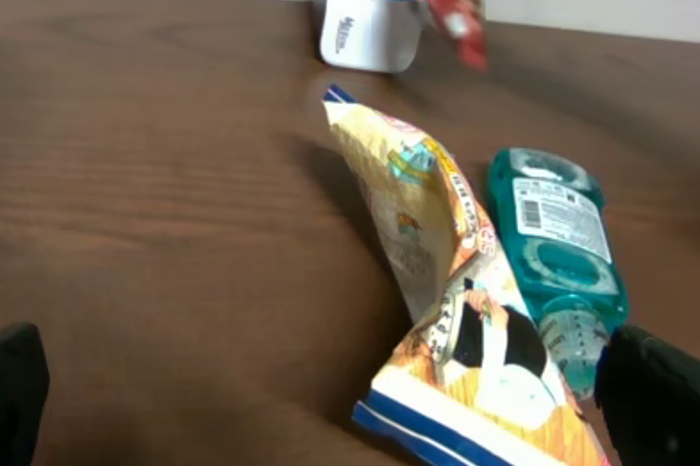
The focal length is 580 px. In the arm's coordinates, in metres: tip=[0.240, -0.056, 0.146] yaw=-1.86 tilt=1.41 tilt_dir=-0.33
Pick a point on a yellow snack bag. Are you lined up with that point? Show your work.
Yellow snack bag: at (470, 400)
Going straight down, the gripper lands: below the picture
Gap right in the picture ~ 0.074 m
Gap up in the picture ~ 0.054 m
Picture right, in the arm's axes = (cos(yaw), sin(yaw)) = (cos(-1.86), sin(-1.86)) = (-0.285, -0.958)
Picture up, in the arm's axes = (-sin(yaw), cos(yaw)) = (0.958, -0.285)
Move = gap right * picture right + gap up * picture up = 0.074 * (-0.285, -0.958) + 0.054 * (0.958, -0.285) = (0.031, -0.086) m
Target = tip + move = (0.240, -0.056) + (0.031, -0.086) = (0.271, -0.142) m
Distance to move = sqrt(0.031**2 + (-0.086)**2) = 0.091 m
Lined up (within 0.02 m)? 0.091 >= 0.02, so no
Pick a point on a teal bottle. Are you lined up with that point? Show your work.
Teal bottle: at (547, 197)
Going straight down, the gripper lands: below the picture
Gap right in the picture ~ 0.173 m
Gap up in the picture ~ 0.222 m
Picture right, in the arm's axes = (cos(yaw), sin(yaw)) = (cos(-1.86), sin(-1.86)) = (-0.285, -0.958)
Picture up, in the arm's axes = (-sin(yaw), cos(yaw)) = (0.958, -0.285)
Move = gap right * picture right + gap up * picture up = 0.173 * (-0.285, -0.958) + 0.222 * (0.958, -0.285) = (0.163, -0.229) m
Target = tip + move = (0.240, -0.056) + (0.163, -0.229) = (0.403, -0.285) m
Distance to move = sqrt(0.163**2 + (-0.229)**2) = 0.281 m
Lined up (within 0.02 m)? 0.281 >= 0.02, so no
